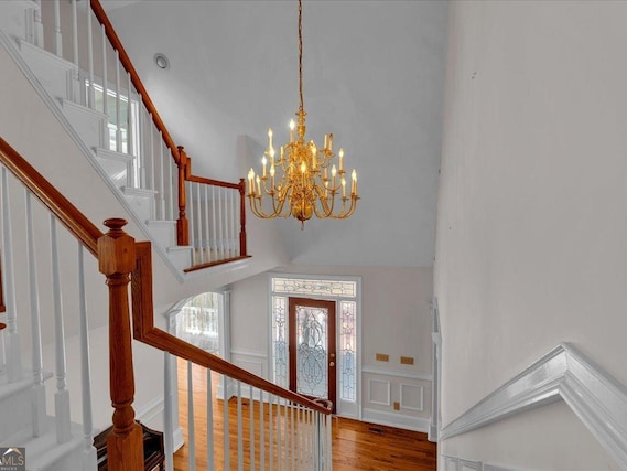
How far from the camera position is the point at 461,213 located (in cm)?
213

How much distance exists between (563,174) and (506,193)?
402mm

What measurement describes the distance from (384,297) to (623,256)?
577cm

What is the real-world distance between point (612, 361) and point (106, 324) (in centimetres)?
298

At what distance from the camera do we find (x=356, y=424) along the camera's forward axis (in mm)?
6133

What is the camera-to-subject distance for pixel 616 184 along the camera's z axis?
555mm

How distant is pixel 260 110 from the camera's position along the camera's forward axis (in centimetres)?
447

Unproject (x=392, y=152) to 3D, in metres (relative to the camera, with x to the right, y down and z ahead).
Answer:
(0.91, -0.95, 4.46)

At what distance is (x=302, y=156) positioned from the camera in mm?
2599

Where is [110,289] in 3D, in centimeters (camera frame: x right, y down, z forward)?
(-57, 15, 108)

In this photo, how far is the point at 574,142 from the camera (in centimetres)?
69

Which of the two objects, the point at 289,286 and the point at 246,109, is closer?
the point at 246,109

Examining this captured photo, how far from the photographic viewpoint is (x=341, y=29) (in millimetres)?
3600

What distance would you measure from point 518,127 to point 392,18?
2930 mm

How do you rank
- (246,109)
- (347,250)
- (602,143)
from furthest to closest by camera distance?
(347,250)
(246,109)
(602,143)

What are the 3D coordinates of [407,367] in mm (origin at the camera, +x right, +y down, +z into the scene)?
(1457, 2061, 6048)

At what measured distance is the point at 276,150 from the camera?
479cm

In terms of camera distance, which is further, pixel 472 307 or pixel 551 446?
pixel 472 307

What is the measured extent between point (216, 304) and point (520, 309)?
22.9 feet

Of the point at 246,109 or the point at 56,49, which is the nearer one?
the point at 56,49

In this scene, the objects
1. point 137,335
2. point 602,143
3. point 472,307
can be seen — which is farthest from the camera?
point 472,307

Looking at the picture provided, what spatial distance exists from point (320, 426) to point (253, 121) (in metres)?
3.34

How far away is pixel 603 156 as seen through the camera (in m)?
0.59
